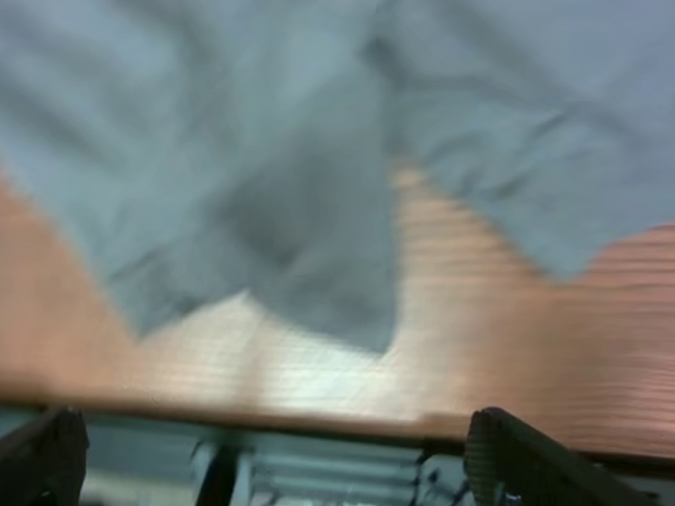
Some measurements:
Point x=56, y=194 — depth? About 33.2 centimetres.
what is distance between point x=103, y=126 and point x=12, y=475 About 30.2 centimetres, straight-line.
Which has the lower depth value, point x=366, y=12 or point x=12, y=475? The closer one is point x=12, y=475.
